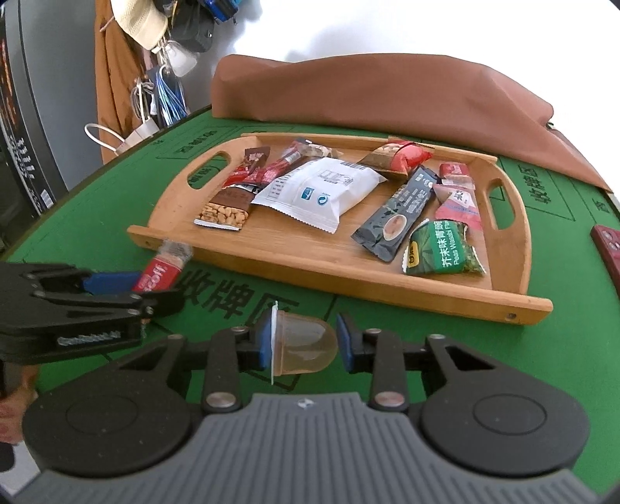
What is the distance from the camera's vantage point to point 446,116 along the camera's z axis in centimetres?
42.1

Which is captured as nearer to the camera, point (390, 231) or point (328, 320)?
point (328, 320)

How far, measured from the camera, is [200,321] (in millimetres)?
208

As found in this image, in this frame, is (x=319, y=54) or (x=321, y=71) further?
(x=319, y=54)

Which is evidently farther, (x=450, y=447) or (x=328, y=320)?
(x=328, y=320)

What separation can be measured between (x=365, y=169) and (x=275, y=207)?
0.332ft

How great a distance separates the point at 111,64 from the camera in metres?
0.726

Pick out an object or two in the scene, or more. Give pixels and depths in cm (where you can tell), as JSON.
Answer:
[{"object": "wooden tray", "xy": [457, 297], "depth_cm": 16.8}, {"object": "jelly cup", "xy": [304, 345]}]

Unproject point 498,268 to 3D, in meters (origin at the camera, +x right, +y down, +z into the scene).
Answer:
(0.154, 0.017, 0.195)

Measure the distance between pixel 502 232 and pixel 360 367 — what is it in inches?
7.97

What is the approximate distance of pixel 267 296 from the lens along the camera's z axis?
0.221 m

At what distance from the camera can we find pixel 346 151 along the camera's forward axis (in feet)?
1.258

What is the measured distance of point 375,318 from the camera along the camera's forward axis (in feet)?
0.644

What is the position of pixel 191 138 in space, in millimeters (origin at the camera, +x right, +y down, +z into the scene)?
(-247, -231, 554)

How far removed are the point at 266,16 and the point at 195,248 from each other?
1050mm

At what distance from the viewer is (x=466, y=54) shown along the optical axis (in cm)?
65.7

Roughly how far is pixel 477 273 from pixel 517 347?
0.226 feet

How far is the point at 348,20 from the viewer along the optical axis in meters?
0.743
